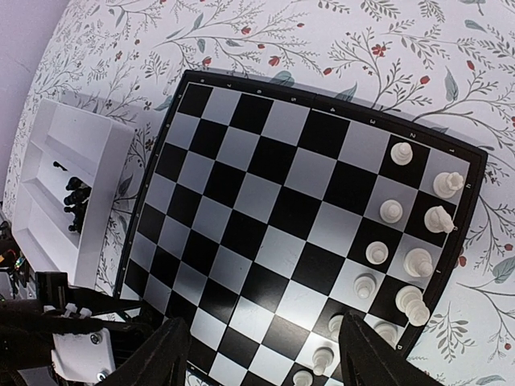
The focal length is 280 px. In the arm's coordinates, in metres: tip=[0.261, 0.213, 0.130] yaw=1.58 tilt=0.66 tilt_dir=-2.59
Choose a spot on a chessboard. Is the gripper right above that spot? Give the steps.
Chessboard: pixel (270, 178)
Going straight down, the gripper lands at: (315, 278)
Gap right in the picture ≈ -0.032 m
Gap up in the picture ≈ 0.074 m
Picture right, in the arm's axes = (cos(yaw), sin(yaw)) = (cos(1.58), sin(1.58)) = (-0.009, 1.000)
Picture up, in the arm's axes = (-sin(yaw), cos(yaw)) = (-1.000, -0.009)
Move = gap right × picture right + gap up × picture up = -0.032 × (-0.009, 1.000) + 0.074 × (-1.000, -0.009) = (-0.074, -0.033) m
New position = tip + move = (0.261, 0.213) + (-0.074, -0.033) = (0.187, 0.180) m
Distance to move = √((-0.074)² + (-0.033)²) = 0.081 m
Lined up (within 0.02 m)? 0.081 ≥ 0.02, so no
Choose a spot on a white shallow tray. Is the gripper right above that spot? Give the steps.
White shallow tray: pixel (90, 144)
Going straight down, the gripper lands at: (315, 278)
Gap right in the picture ≈ -0.298 m
Gap up in the picture ≈ 0.149 m
Picture right, in the arm's axes = (cos(yaw), sin(yaw)) = (cos(1.58), sin(1.58)) = (-0.009, 1.000)
Picture up, in the arm's axes = (-sin(yaw), cos(yaw)) = (-1.000, -0.009)
Move = gap right × picture right + gap up × picture up = -0.298 × (-0.009, 1.000) + 0.149 × (-1.000, -0.009) = (-0.146, -0.299) m
New position = tip + move = (0.261, 0.213) + (-0.146, -0.299) = (0.115, -0.086) m
Distance to move = √((-0.146)² + (-0.299)²) = 0.333 m
Lined up (within 0.02 m)? 0.333 ≥ 0.02, so no
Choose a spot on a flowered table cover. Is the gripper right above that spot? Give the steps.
Flowered table cover: pixel (431, 62)
Going straight down, the gripper lands at: (315, 278)
Gap right in the picture ≈ 0.111 m
Gap up in the picture ≈ 0.167 m
Picture right, in the arm's axes = (cos(yaw), sin(yaw)) = (cos(1.58), sin(1.58)) = (-0.009, 1.000)
Picture up, in the arm's axes = (-sin(yaw), cos(yaw)) = (-1.000, -0.009)
Move = gap right × picture right + gap up × picture up = 0.111 × (-0.009, 1.000) + 0.167 × (-1.000, -0.009) = (-0.168, 0.109) m
New position = tip + move = (0.261, 0.213) + (-0.168, 0.109) = (0.093, 0.322) m
Distance to move = √((-0.168)² + 0.109²) = 0.200 m
Lined up (within 0.02 m)? 0.200 ≥ 0.02, so no
